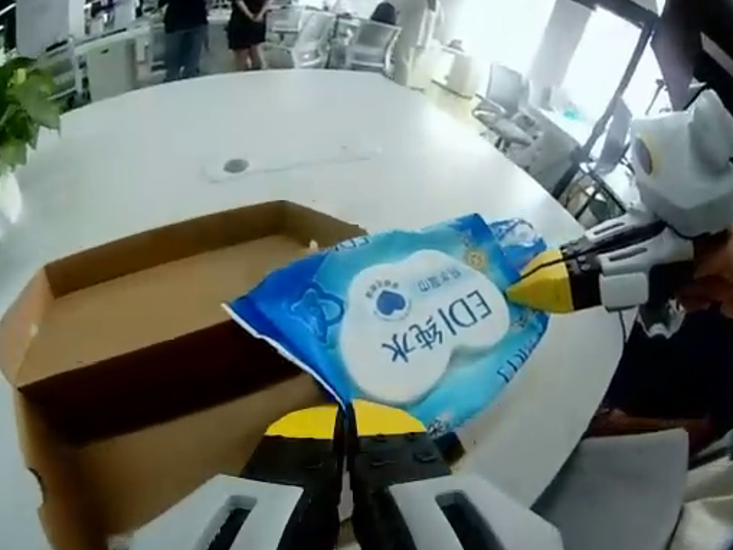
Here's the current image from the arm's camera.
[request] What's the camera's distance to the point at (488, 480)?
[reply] It's about 23.2 centimeters away.
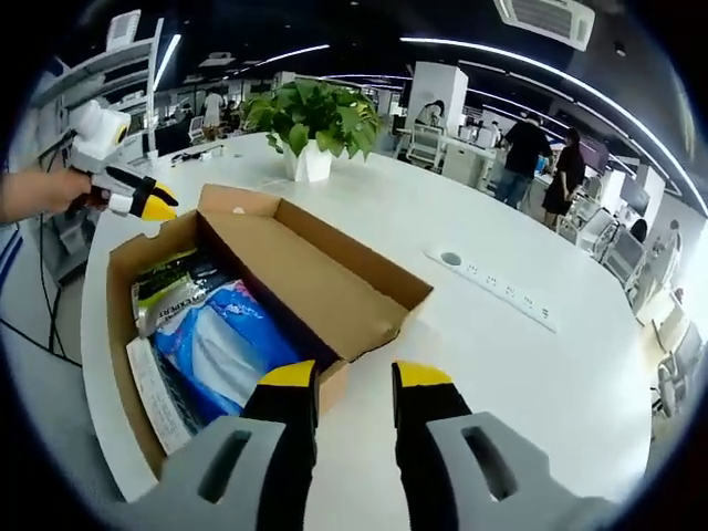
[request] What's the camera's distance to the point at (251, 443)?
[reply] It's about 4.8 centimeters away.
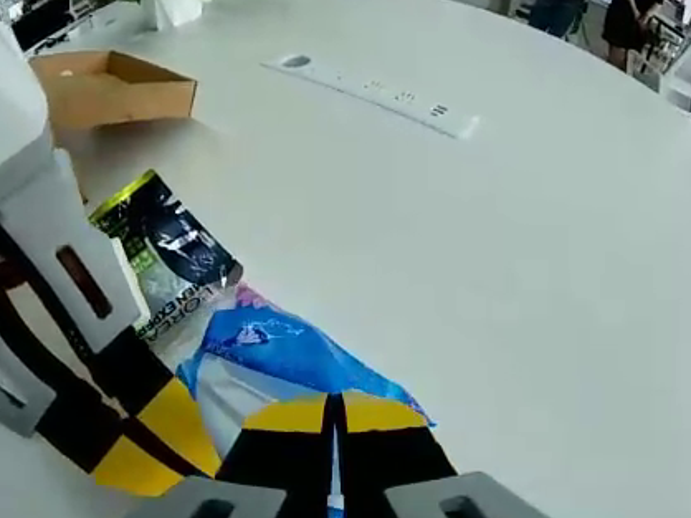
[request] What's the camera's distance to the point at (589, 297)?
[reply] It's about 21.4 centimeters away.
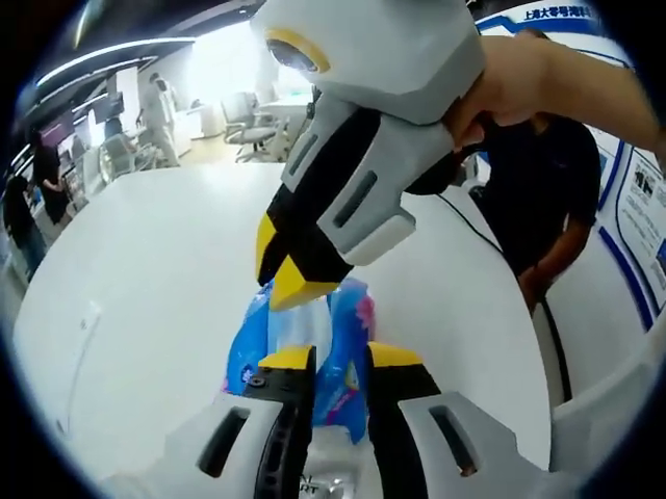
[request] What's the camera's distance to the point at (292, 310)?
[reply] It's about 14.1 centimeters away.
